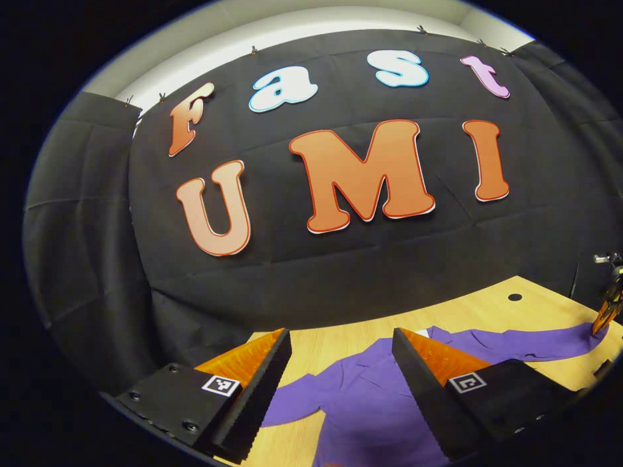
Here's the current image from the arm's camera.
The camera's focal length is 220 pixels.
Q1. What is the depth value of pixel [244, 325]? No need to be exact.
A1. Around 0.81 m.

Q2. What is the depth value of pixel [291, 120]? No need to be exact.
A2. Around 0.57 m.

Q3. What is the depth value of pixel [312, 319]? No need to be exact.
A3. Around 0.75 m.

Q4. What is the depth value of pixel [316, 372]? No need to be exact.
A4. Around 0.49 m.

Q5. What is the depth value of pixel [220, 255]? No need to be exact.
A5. Around 0.73 m.

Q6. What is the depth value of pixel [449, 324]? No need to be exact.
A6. Around 0.52 m.

